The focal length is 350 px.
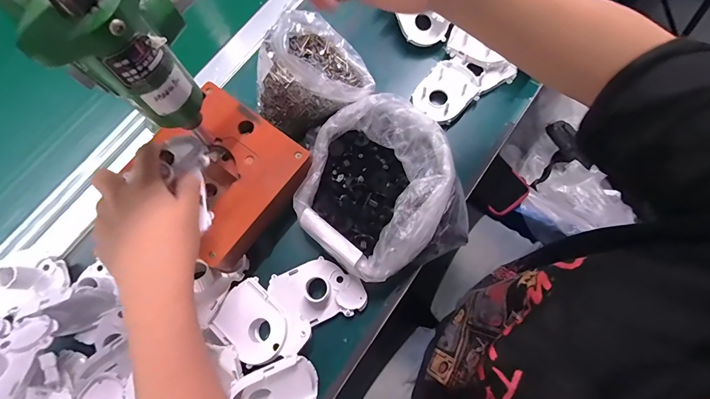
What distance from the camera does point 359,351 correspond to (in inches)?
15.16

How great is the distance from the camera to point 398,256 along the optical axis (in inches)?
14.12

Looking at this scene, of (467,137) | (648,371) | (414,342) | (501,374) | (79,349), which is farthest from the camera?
(414,342)

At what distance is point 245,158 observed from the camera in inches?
14.51

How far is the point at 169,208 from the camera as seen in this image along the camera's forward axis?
27.8cm

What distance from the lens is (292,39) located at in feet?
1.306

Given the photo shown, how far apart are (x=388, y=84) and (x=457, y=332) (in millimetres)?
350

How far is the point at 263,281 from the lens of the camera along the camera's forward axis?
39.3 centimetres

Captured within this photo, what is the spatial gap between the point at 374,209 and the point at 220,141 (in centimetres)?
18.4

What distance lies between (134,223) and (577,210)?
25.64 inches

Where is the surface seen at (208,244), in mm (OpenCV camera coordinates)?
(-145, 44, 345)

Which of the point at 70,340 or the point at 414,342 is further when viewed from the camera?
the point at 414,342

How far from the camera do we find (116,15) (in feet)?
0.599

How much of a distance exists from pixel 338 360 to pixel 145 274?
21.9 cm

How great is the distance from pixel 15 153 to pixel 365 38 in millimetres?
1174

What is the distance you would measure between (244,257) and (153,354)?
166 mm

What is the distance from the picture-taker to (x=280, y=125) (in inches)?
16.77

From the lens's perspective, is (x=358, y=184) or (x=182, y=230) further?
(x=358, y=184)

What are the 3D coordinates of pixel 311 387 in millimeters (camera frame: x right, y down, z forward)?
(-44, 192, 357)

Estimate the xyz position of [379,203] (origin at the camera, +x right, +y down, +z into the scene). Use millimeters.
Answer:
(29, 4, 400)

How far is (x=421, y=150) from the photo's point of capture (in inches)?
15.98

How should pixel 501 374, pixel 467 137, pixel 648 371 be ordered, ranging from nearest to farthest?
pixel 648 371, pixel 501 374, pixel 467 137

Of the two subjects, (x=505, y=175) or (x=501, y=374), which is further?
(x=505, y=175)
